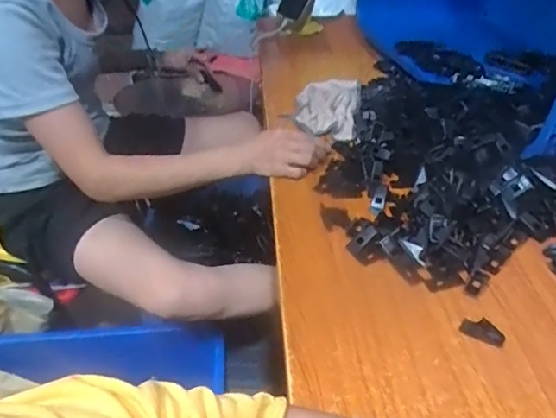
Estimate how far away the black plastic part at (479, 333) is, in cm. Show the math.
Opposite edges: (461, 322), (505, 339)
Actual span ≈ 4.7 cm
Span in pixels = √((505 - 461)² + (339 - 322)²) = 47 px
Focal length ≈ 500 px
Distance from the camera = focal length × actual span / span in pixels = 500 × 4.7 / 47 = 50.0 cm
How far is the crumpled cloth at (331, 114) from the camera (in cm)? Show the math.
Opposite edges: (296, 104), (359, 104)
Actual span ≈ 10.8 cm
Span in pixels = 359 - 296 = 63 px
Distance from the camera = focal length × actual span / span in pixels = 500 × 10.8 / 63 = 85.7 cm
